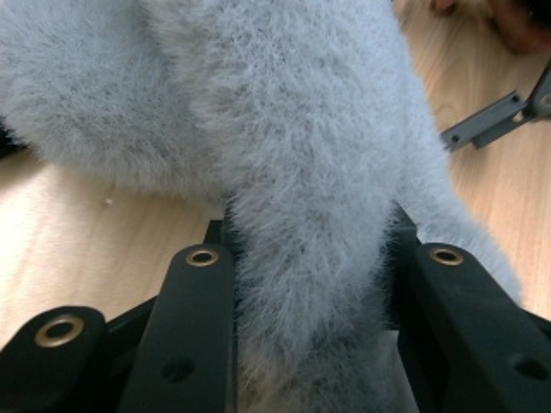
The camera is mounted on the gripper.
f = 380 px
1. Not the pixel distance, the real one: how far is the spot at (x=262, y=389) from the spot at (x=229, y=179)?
45 mm
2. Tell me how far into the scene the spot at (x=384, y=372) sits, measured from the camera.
80 mm
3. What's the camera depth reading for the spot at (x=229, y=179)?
83 mm
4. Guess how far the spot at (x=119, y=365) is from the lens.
64 mm
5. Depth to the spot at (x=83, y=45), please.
96 mm
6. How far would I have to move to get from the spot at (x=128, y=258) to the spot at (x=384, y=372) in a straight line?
92 mm
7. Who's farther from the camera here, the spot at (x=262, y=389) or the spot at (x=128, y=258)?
The spot at (x=128, y=258)
